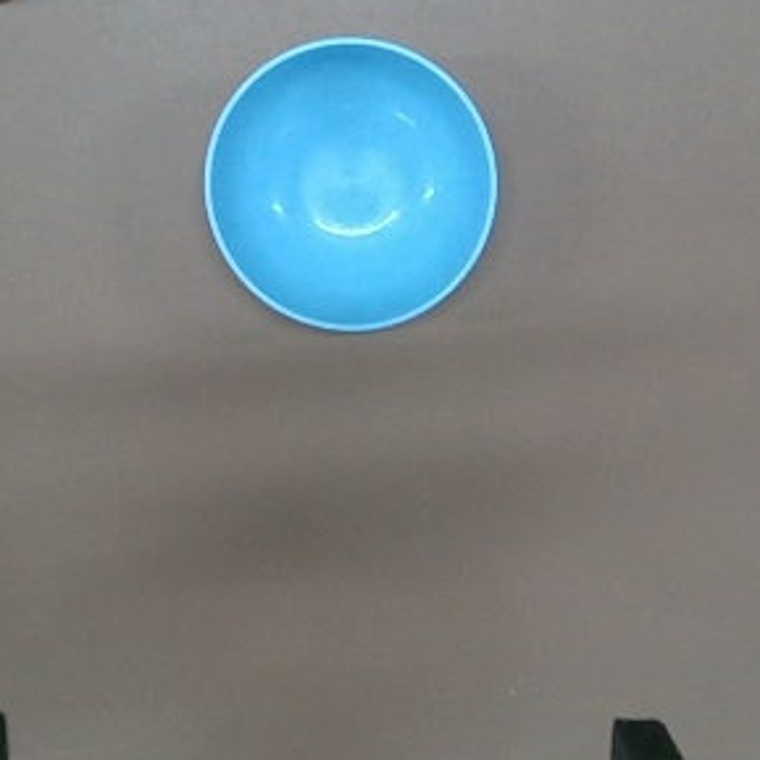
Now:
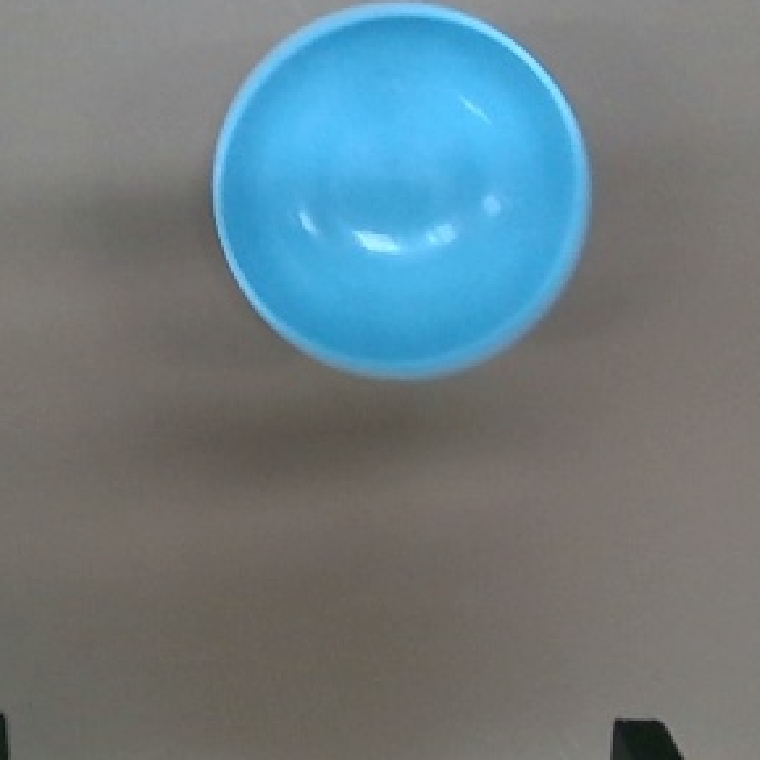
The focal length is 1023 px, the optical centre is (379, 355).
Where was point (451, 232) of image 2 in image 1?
[392, 215]
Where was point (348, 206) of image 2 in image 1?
[312, 194]
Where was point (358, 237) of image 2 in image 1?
[320, 220]
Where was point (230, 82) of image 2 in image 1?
[220, 108]
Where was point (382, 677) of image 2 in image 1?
[353, 619]
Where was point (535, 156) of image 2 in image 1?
[458, 156]
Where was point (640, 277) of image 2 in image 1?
[556, 264]
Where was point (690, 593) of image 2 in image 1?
[616, 541]
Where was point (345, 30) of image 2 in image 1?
[306, 59]
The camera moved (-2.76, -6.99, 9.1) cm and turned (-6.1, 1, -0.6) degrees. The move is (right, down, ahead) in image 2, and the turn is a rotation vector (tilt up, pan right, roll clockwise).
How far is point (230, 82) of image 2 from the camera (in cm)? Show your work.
Match in image 1: (220, 108)
Lens distortion: small
Without the rotation = (220, 108) rotated by (6.1, -1, 0.6) degrees = (199, -14)
Disparity in y = -14 − 82 = -96 px
Pixels from centre = -14 − 355 = -369 px
Depth = (focal length × move down − pixels from centre × move ahead) / disparity = (1023 × (-6.99) − (-369) × 9.1) / (-96) = (-7150.77 − (-3357.9)) / (-96) = -3792.87 / (-96) = 39.5 cm
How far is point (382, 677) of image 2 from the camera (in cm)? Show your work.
Match in image 1: (353, 619)
Lens distortion: small
Without the rotation = (353, 619) rotated by (6.1, -1, 0.6) degrees = (334, 505)
Disparity in y = 505 − 677 = -172 px
Pixels from centre = 505 − 355 = 150 px
Depth = (focal length × move down − pixels from centre × move ahead) / disparity = (1023 × (-6.99) − 150 × 9.1) / (-172) = (-7150.77 − 1365) / (-172) = -8515.77 / (-172) = 49.5 cm
